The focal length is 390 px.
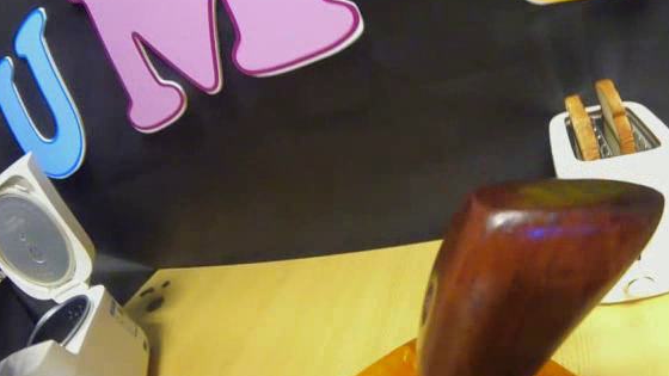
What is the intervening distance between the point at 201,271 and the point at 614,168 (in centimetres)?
77.8

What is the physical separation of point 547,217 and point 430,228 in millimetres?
501

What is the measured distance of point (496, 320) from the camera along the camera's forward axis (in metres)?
0.053

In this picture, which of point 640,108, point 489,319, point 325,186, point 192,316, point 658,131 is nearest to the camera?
point 489,319

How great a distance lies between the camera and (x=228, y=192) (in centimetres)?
56.9

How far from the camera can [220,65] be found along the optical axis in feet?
1.350

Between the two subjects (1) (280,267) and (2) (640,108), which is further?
(1) (280,267)

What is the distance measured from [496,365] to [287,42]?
39.0 cm

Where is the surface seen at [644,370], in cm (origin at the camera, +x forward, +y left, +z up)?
(20.8, -24.1, -18.4)

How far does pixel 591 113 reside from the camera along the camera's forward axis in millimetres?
353

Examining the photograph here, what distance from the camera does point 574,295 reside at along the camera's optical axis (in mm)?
47

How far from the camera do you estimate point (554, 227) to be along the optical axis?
0.047m

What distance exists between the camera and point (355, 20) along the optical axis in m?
0.349

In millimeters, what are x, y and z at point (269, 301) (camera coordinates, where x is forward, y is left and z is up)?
(588, 113, -202)

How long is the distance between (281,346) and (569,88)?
514mm

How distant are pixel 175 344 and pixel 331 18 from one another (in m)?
0.608

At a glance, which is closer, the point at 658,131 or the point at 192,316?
the point at 658,131

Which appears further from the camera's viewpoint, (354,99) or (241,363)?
(241,363)

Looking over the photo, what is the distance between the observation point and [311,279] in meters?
0.594

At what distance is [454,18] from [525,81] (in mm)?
112

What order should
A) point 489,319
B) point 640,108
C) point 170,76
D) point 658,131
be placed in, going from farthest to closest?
1. point 170,76
2. point 640,108
3. point 658,131
4. point 489,319

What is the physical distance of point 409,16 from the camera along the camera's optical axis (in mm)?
340

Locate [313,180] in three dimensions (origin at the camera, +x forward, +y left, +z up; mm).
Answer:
(518, 29, 11)
